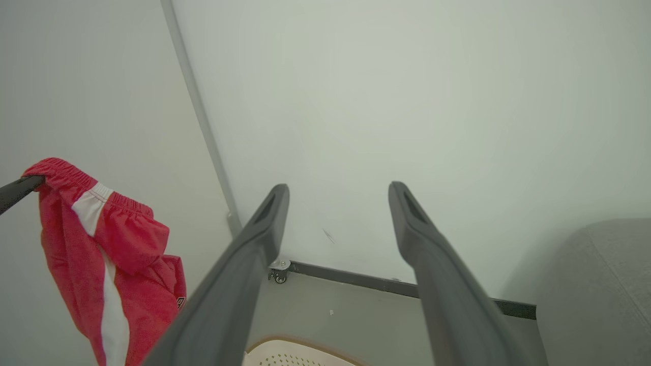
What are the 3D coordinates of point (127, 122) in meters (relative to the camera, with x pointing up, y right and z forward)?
(0.136, -0.458, 0.580)

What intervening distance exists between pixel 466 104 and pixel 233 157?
629 mm

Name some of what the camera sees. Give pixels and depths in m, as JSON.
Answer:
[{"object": "hanging garment", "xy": [87, 229], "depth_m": 0.244}]

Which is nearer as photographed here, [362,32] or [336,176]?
[362,32]

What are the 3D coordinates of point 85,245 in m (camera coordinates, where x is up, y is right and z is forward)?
(-0.064, -0.238, 0.244)

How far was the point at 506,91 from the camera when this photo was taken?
423mm

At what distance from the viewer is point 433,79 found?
18.29 inches

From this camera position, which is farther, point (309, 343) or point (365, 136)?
point (365, 136)

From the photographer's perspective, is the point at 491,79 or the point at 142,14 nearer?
the point at 491,79

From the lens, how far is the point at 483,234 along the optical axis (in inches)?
21.46

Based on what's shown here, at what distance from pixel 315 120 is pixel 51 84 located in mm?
523

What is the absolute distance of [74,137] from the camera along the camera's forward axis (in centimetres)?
49.3

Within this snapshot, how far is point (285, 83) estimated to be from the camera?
1.976ft

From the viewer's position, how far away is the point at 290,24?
1.762ft

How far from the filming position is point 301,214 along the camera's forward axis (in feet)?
2.48

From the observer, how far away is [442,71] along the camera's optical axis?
1.488 feet

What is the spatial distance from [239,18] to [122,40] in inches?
10.75

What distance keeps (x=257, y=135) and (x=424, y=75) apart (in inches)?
17.59
